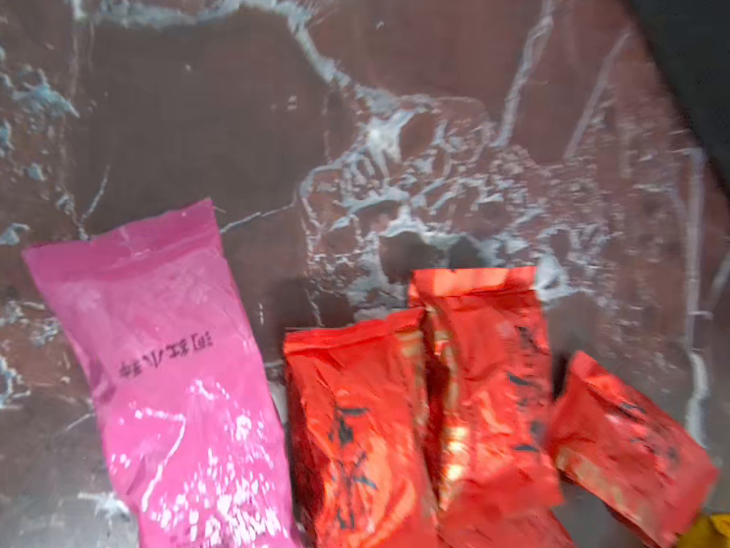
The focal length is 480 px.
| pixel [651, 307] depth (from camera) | 28.9 centimeters |
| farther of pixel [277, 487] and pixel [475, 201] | pixel [475, 201] |
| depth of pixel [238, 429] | 14.7 centimeters |
